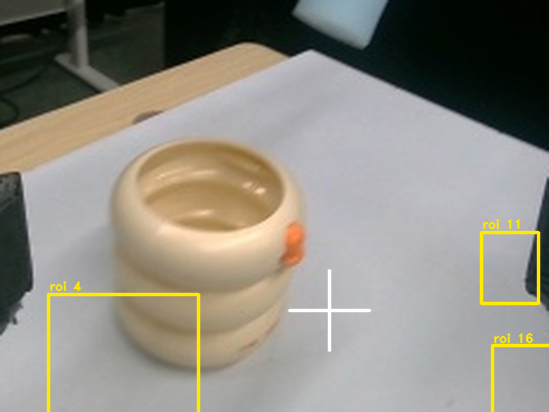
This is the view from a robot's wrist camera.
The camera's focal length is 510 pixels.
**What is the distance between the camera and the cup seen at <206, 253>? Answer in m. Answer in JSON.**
{"answer_m": 0.235}

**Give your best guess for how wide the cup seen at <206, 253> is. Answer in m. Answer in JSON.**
{"answer_m": 0.099}

